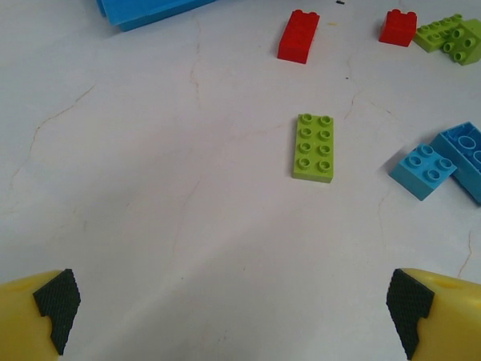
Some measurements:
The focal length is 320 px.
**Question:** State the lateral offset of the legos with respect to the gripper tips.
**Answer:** Measured left/right from the fingertips, the legos sits 7.2cm right.

